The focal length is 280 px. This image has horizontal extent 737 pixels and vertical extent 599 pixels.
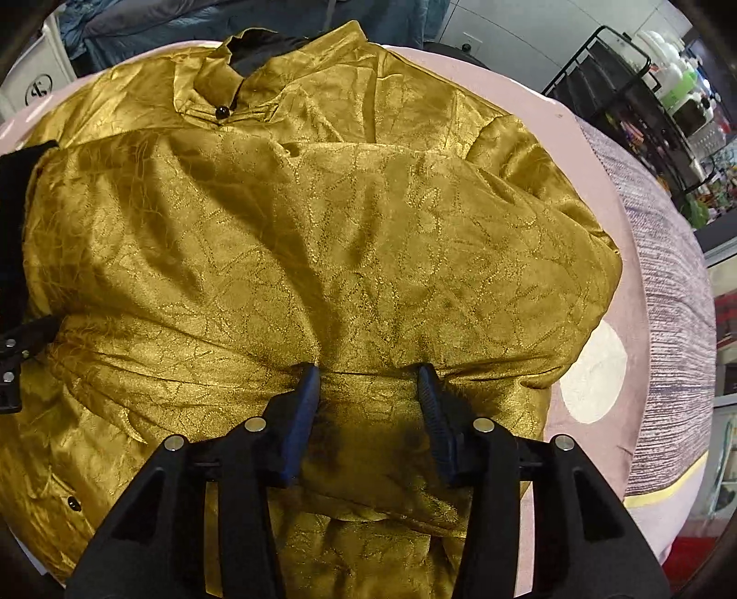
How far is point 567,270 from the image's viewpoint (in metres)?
0.099

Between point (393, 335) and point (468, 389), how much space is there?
0.038 m

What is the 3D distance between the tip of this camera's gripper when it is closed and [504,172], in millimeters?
131

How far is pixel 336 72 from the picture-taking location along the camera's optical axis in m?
0.137

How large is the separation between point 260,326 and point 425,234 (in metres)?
0.070

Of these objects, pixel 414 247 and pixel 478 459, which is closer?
pixel 478 459

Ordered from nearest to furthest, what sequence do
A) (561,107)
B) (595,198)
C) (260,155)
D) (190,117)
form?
(260,155), (190,117), (595,198), (561,107)

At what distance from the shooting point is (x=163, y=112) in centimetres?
12.5

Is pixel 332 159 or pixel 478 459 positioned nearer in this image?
pixel 478 459

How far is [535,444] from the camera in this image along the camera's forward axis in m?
0.068

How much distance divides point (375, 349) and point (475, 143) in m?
0.129

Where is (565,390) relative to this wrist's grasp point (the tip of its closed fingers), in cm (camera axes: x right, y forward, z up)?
(12.0, 0.8, -1.9)

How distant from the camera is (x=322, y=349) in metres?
0.106

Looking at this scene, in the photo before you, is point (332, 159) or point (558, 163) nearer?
point (332, 159)

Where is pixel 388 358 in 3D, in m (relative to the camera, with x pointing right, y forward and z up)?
(0.008, 0.106, -0.022)

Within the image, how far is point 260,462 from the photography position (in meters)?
0.063

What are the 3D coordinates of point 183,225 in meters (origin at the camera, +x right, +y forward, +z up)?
(-0.075, 0.096, 0.030)

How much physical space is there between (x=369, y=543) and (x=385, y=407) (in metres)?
0.067

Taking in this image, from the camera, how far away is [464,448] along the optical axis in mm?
68

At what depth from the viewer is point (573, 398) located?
136 mm

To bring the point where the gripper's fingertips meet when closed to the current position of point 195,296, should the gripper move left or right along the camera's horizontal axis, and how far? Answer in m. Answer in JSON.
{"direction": "left", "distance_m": 0.070}

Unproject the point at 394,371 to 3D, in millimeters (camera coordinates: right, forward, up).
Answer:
(10, 107, -28)

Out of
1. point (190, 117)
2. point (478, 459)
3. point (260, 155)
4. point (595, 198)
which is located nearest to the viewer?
point (478, 459)

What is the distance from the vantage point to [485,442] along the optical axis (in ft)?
0.218

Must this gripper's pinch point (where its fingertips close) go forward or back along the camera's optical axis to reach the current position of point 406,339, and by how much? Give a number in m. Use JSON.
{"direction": "back", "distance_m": 0.025}

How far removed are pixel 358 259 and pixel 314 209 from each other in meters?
0.024

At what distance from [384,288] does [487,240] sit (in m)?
0.043
